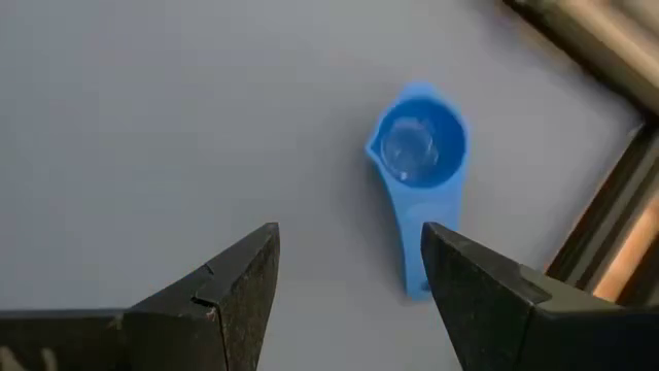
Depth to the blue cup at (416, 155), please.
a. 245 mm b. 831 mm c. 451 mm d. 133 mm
a
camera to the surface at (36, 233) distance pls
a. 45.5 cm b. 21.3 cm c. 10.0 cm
b
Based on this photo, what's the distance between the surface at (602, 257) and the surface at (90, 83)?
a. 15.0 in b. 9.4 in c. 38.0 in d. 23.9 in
a
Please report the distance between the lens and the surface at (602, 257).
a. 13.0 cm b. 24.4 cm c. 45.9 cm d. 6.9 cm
b
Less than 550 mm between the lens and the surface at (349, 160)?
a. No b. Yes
b
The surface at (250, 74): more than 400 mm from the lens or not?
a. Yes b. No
b
